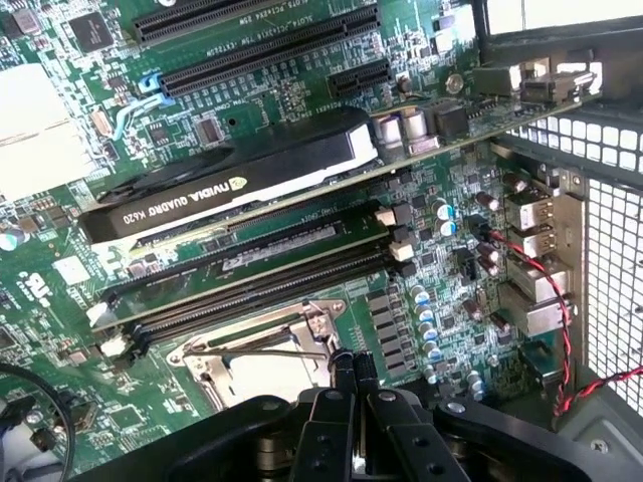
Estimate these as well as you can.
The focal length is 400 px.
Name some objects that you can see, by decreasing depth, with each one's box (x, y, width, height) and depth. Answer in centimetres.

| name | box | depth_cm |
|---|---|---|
| black expansion slot | [123, 238, 271, 121] | 20.3 |
| black cable | [0, 363, 75, 119] | 19.8 |
| green motherboard | [0, 0, 576, 473] | 19.3 |
| black expansion slot | [328, 58, 66, 40] | 15.9 |
| black expansion slot | [160, 5, 220, 92] | 15.0 |
| black expansion slot | [133, 0, 150, 45] | 14.3 |
| black graphics card | [79, 106, 298, 139] | 10.9 |

